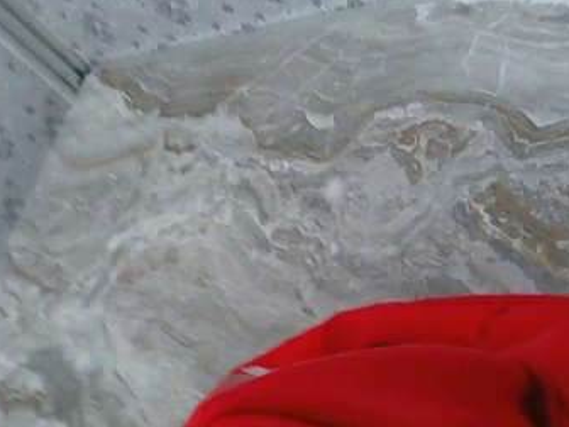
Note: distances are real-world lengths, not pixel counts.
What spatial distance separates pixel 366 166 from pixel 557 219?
5.16 inches

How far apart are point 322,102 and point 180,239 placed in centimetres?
15.5

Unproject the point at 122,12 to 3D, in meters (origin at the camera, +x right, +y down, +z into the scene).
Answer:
(-0.169, -0.211, 0.677)

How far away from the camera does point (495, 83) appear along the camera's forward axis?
0.45m

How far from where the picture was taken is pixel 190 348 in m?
0.46

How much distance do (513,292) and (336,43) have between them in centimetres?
26.6

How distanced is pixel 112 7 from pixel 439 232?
1.438ft

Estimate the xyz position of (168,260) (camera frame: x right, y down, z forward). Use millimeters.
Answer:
(-92, 37, 518)

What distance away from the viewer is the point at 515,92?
438 mm

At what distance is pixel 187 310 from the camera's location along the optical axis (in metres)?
0.48

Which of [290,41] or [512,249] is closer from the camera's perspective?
[512,249]

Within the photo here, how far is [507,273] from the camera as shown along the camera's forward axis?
38.0 cm

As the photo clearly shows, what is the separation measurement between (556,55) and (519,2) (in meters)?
0.06

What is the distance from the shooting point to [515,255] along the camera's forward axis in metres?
0.38

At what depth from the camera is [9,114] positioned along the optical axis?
728mm

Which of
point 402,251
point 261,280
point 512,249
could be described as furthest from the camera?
point 261,280

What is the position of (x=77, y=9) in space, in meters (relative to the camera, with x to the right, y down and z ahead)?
(-0.224, -0.221, 0.692)

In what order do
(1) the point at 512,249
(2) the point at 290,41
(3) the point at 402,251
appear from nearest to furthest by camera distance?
(1) the point at 512,249 → (3) the point at 402,251 → (2) the point at 290,41

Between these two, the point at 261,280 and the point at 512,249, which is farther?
the point at 261,280

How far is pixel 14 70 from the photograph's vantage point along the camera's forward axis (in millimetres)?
735

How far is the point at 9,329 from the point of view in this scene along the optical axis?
576 mm

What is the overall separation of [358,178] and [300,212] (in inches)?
1.83
